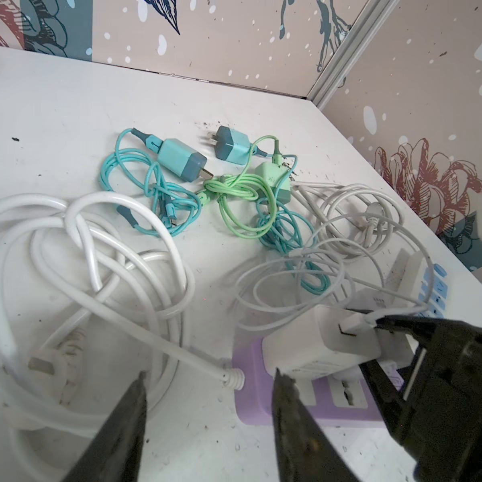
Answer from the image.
Question: Tap the white adapter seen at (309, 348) on its left side, camera view. Does the white adapter end up closer or farther, relative to the plug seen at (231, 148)?
[A] closer
[B] farther
Answer: B

Question: Suppose the white adapter and the plug switched positions. On which side of the white adapter would the plug then be, left or right?
[A] right
[B] left
Answer: A

Question: Turn the image upside down: which of the plug or the purple power strip would now appear higher?
[A] the plug
[B] the purple power strip
Answer: B

Question: In a camera frame with z pointing forward, is the z-offset from the plug to the white adapter negative or positive?
[A] negative
[B] positive
Answer: A

Question: Is it true that the purple power strip is closer to the camera than the plug?
[A] yes
[B] no
Answer: A

